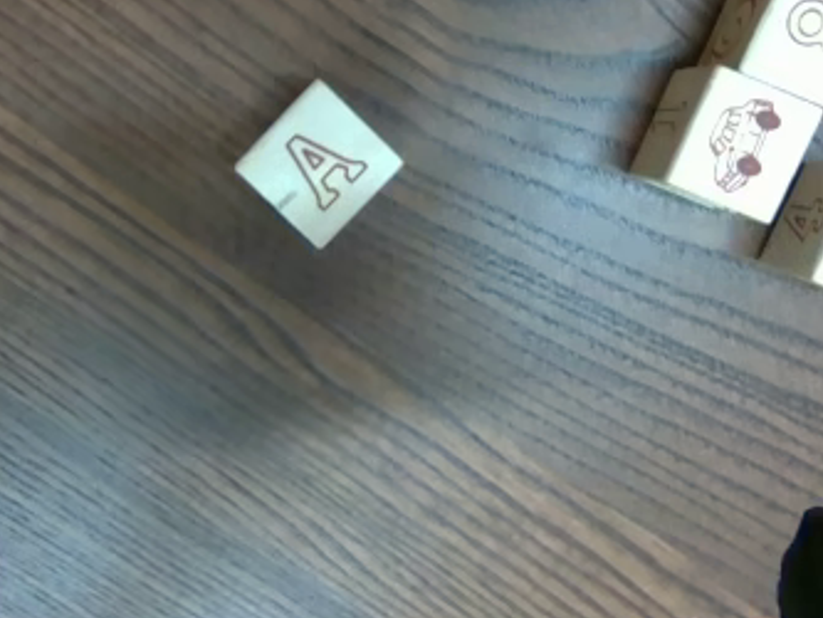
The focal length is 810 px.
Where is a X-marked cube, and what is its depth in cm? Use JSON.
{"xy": [317, 166], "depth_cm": 19.5}
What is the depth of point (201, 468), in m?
0.241
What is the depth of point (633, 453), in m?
0.240
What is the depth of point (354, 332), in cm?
23.4
